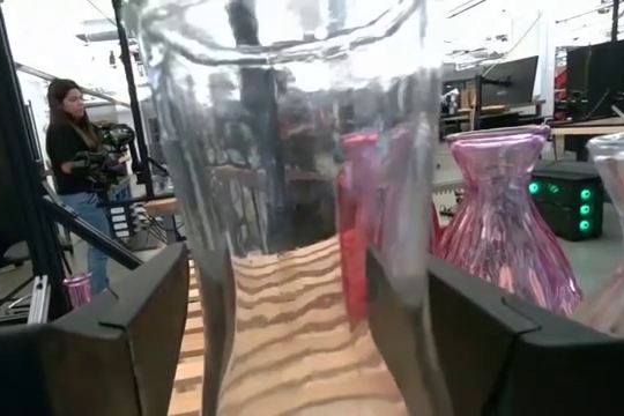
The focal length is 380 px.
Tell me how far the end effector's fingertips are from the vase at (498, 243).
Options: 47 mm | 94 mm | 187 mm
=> 94 mm
